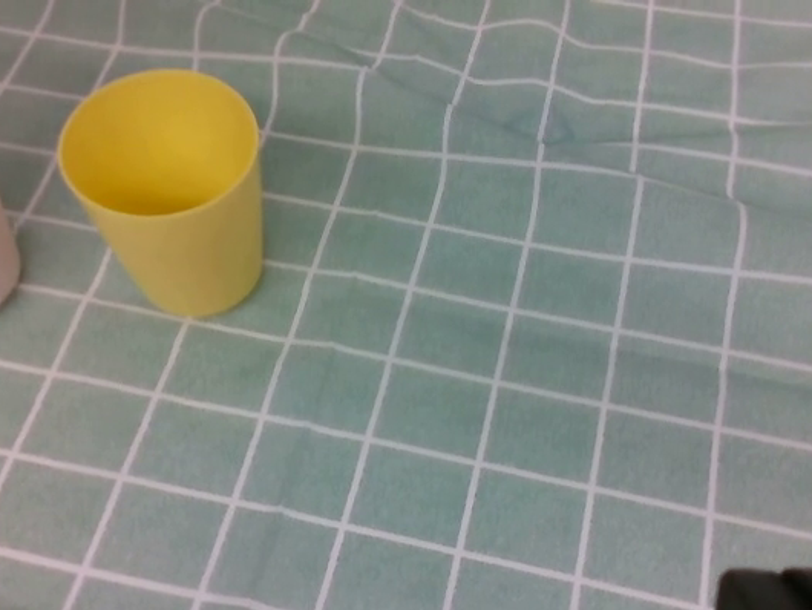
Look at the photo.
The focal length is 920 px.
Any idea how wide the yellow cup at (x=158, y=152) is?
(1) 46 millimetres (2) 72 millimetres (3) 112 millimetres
2
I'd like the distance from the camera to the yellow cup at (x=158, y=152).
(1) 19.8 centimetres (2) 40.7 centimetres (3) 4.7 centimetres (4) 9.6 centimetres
2
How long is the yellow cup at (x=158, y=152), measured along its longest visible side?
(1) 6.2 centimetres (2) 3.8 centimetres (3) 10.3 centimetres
3
